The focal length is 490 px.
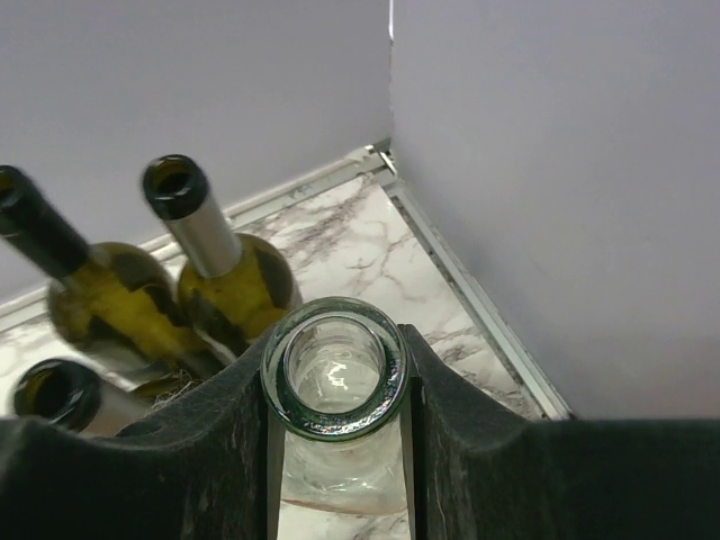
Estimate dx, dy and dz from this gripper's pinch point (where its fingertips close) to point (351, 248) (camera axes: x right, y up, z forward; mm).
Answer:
(-5, 44, 385)

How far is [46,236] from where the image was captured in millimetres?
236

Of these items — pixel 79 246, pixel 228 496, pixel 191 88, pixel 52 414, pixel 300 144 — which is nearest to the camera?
pixel 228 496

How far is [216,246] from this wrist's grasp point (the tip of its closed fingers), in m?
0.123

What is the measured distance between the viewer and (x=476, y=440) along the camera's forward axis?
0.063 metres

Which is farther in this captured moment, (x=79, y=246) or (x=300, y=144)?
(x=300, y=144)

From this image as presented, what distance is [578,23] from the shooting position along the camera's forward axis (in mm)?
274

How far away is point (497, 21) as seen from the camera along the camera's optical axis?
1.095 feet

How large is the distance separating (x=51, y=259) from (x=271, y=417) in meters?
0.199

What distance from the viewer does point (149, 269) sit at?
302 mm

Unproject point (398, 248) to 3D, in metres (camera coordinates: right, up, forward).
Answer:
(0.042, 0.024, 0.531)

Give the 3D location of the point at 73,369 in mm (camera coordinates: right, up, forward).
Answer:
(-103, -36, 175)

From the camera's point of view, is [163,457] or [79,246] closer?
[163,457]

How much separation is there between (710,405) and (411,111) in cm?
37.4

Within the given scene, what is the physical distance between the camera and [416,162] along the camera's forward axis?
0.565 metres

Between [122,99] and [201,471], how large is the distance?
0.421 metres

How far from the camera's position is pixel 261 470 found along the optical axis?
10.0 cm

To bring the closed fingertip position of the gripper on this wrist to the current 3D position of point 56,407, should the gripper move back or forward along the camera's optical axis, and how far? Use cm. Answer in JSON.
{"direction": "forward", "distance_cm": 2.3}

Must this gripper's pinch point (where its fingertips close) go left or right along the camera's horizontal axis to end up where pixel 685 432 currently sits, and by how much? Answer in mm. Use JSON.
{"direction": "right", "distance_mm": 26}

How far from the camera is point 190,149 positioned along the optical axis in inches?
19.00

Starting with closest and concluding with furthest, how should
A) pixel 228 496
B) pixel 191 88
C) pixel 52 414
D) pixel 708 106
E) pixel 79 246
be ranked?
pixel 228 496, pixel 52 414, pixel 708 106, pixel 79 246, pixel 191 88

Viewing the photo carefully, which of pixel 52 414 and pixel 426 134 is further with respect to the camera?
pixel 426 134

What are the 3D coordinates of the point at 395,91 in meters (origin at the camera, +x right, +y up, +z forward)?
(0.039, 0.196, 0.536)

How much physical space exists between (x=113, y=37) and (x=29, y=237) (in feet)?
0.683

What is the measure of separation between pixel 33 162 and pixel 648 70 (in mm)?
456

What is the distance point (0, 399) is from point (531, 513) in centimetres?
56.8

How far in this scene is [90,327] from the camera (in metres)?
0.287
